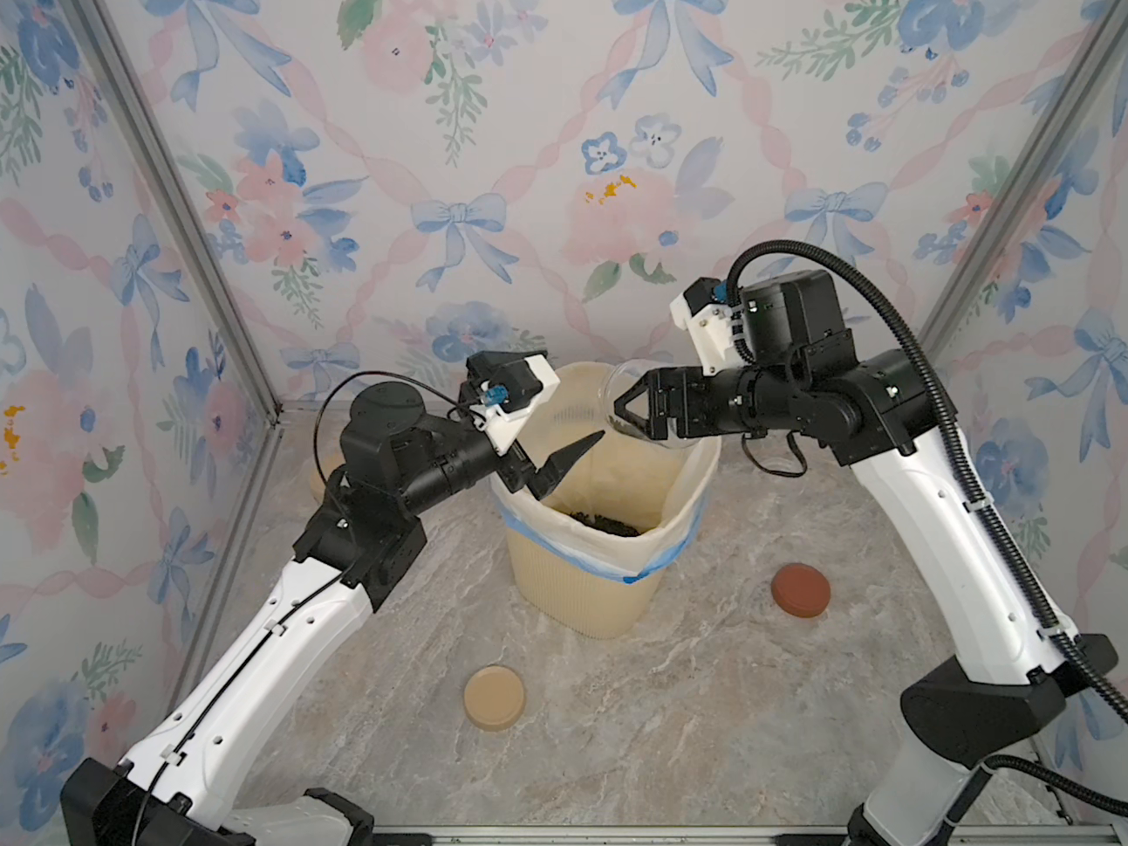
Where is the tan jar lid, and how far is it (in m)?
(495, 698), 0.867 m
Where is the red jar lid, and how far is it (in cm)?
(803, 591), 97.6 cm
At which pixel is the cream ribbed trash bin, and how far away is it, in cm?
(592, 608), 96.8 cm
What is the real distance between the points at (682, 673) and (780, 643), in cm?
15.4
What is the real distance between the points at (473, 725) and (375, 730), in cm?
12.9
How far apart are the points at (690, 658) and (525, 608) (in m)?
0.248
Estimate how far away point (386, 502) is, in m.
0.524
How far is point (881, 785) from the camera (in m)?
0.633
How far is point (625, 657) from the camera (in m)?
0.921
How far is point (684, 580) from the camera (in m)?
1.005
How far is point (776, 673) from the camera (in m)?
0.915
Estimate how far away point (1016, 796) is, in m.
0.814
